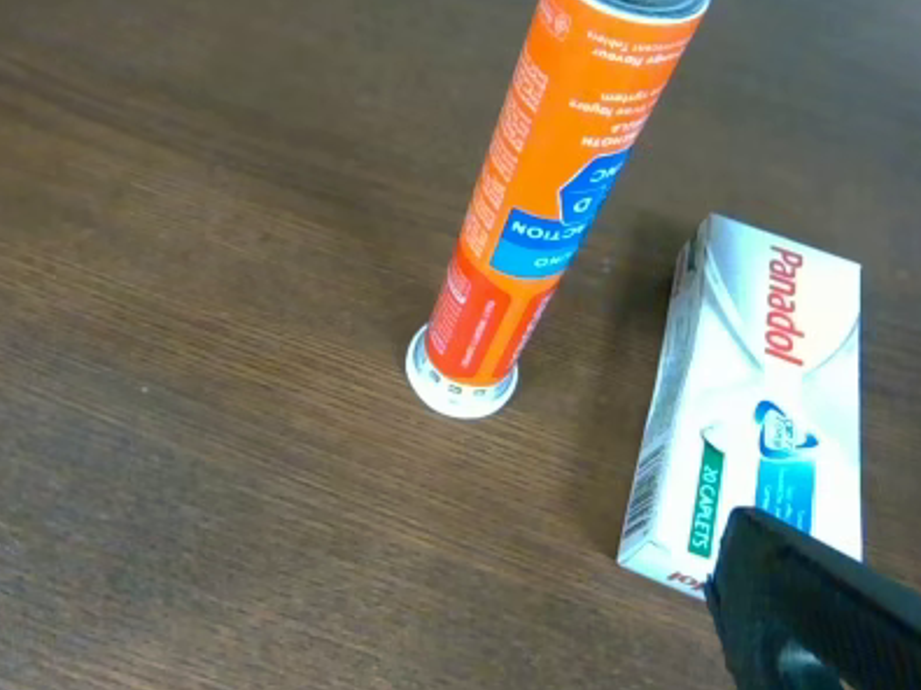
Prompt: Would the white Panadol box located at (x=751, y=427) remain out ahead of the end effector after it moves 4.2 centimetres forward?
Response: yes

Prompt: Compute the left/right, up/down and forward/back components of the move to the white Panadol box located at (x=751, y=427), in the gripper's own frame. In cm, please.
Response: right by 10.9 centimetres, down by 5.4 centimetres and forward by 9.8 centimetres

